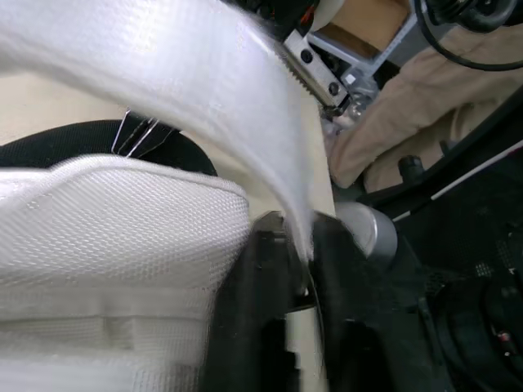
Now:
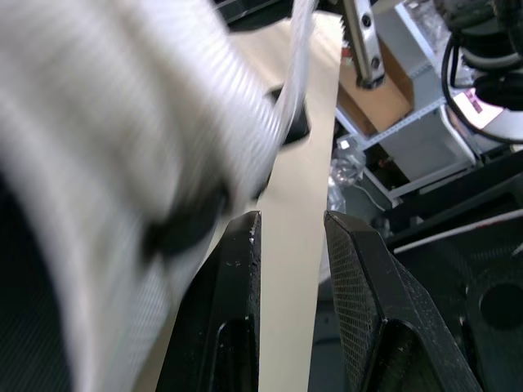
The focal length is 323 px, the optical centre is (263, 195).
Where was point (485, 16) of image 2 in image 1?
out of view
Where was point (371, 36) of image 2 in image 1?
[319, 66]
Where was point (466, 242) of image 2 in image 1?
[499, 177]
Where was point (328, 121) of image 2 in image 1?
[314, 123]
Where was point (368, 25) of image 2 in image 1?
[309, 61]
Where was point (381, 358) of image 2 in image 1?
on the gripper
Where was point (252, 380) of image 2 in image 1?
on the gripper
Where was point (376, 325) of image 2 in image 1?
on the gripper
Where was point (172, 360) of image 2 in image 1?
on the gripper
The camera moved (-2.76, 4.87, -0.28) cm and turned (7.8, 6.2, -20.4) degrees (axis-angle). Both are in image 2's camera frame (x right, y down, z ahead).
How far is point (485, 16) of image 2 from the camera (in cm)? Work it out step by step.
Same point in image 1: out of view, so can't triangulate
Estimated depth ≈ 20.9 cm
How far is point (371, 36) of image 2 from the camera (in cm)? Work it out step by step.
Same point in image 1: (319, 66)
Lens distortion: small
With the camera's turn undone = (319, 66) rotated by (-7.8, -6.2, 20.4) degrees = (314, 135)
Shift in y = 135 - 36 = 99 px
Pixels from centre = 135 - 195 = -60 px
Depth = (focal length · move down - pixels from centre · move ahead) / shift = (323 · 4.87 - (-60) · (-0.28)) / 99 = (1573.01 - 16.8) / 99 = 1556.21 / 99 = 15.7 cm
